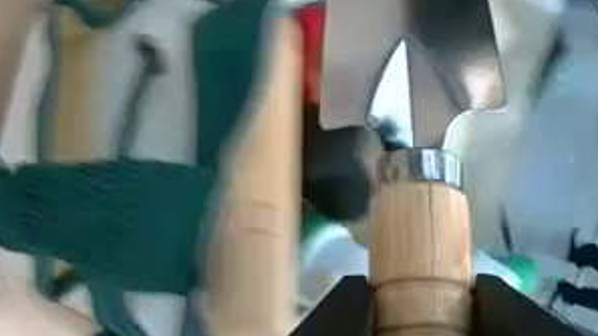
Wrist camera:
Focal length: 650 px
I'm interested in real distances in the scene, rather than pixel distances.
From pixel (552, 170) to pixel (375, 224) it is 348 centimeters.
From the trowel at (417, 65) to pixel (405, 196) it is 3 centimeters.
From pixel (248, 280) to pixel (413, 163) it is 6 centimeters.
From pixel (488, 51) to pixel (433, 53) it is 1 centimeter.
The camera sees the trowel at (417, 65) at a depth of 12 centimeters.
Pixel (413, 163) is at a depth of 11 centimeters.
